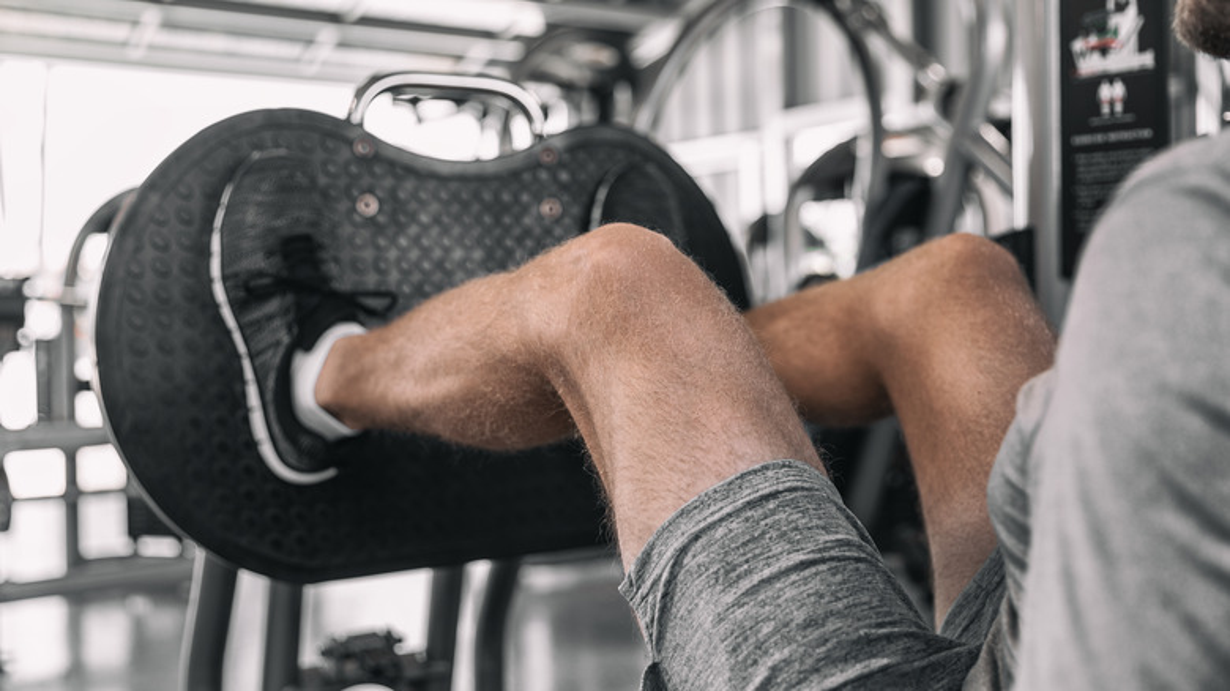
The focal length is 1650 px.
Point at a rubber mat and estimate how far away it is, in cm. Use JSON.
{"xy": [388, 253], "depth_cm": 159.2}
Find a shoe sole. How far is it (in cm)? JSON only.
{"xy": [242, 346], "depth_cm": 151.2}
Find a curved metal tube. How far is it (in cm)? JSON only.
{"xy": [448, 90], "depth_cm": 178.1}
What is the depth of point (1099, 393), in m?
0.90
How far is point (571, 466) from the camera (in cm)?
166.4
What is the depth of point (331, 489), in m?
1.55
